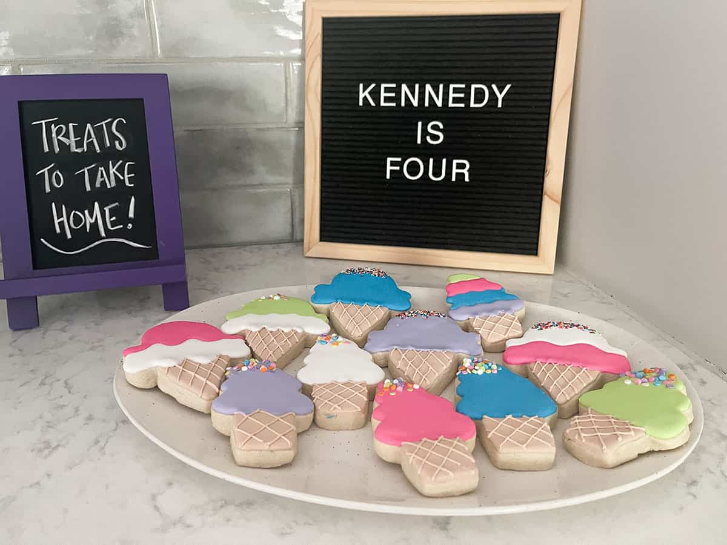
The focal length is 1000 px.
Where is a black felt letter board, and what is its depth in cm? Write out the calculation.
Location: (448, 127)
Endpoints: (374, 243), (498, 16)
Apparent span = √((498 - 374)² + (243 - 16)²) = 259 px
Actual span ≈ 25.2 cm
Depth = focal length · actual span / apparent span = 1000 · 25.2 / 259 = 97.3 cm
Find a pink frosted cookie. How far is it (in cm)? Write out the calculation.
Location: (183, 360)
Endpoints: (123, 364), (248, 355)
Apparent span = √((248 - 123)² + (364 - 355)²) = 125 px
Actual span ≈ 9.1 cm
Depth = focal length · actual span / apparent span = 1000 · 9.1 / 125 = 72.8 cm
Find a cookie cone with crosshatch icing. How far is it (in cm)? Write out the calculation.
Location: (629, 418)
Endpoints: (566, 445), (686, 396)
Apparent span = √((686 - 566)² + (445 - 396)²) = 130 px
Actual span ≈ 8.6 cm
Depth = focal length · actual span / apparent span = 1000 · 8.6 / 130 = 66.2 cm
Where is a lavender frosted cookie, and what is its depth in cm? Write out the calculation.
Location: (423, 348)
Endpoints: (366, 344), (481, 352)
Apparent span = √((481 - 366)² + (352 - 344)²) = 115 px
Actual span ≈ 8.9 cm
Depth = focal length · actual span / apparent span = 1000 · 8.9 / 115 = 77.4 cm
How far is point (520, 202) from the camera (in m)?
0.96
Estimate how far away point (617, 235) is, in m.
0.90
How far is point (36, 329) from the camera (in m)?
0.84
